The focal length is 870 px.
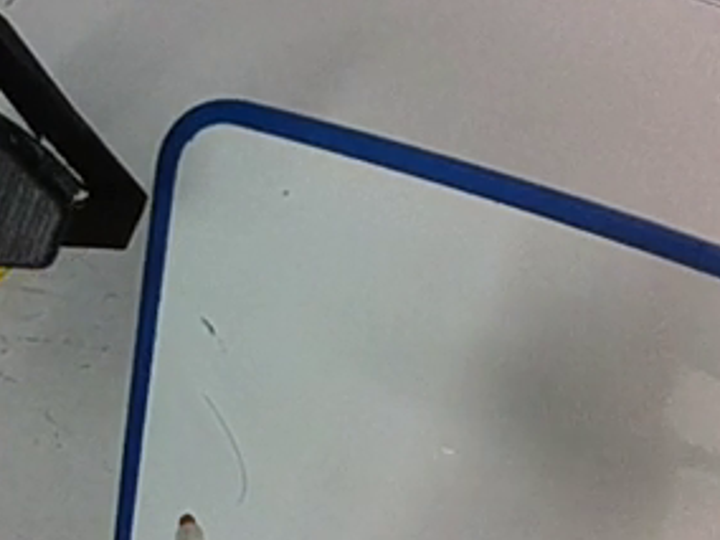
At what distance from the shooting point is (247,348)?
214mm

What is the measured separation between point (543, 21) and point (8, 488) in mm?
419

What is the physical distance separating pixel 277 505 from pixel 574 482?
74 millimetres

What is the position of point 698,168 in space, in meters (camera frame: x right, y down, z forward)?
(0.187, -0.055, 0.456)

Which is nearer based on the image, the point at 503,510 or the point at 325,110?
the point at 503,510

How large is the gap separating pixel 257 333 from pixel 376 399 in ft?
0.12

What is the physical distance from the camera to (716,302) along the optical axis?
0.17 m

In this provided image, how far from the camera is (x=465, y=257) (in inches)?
7.14

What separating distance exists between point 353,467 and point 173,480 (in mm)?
65

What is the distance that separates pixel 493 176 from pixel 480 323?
0.03m

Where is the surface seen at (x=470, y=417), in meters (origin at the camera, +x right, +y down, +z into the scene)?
(0.024, 0.031, 0.186)

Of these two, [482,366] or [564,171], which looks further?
[564,171]

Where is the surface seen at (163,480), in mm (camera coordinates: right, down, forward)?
(-55, 60, 238)

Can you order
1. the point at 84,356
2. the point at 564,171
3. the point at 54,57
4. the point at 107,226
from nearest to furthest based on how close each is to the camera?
the point at 107,226
the point at 84,356
the point at 564,171
the point at 54,57

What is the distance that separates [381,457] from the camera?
195 mm

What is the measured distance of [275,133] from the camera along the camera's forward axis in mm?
198

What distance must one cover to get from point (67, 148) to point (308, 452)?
9.7 cm

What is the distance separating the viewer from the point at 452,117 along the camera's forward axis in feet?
1.59

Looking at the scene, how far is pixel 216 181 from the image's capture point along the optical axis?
207 millimetres

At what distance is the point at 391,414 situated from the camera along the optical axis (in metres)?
0.19

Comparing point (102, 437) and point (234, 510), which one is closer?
point (234, 510)

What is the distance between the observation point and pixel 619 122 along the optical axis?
0.48 m

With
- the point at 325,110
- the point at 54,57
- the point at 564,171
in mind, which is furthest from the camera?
the point at 54,57
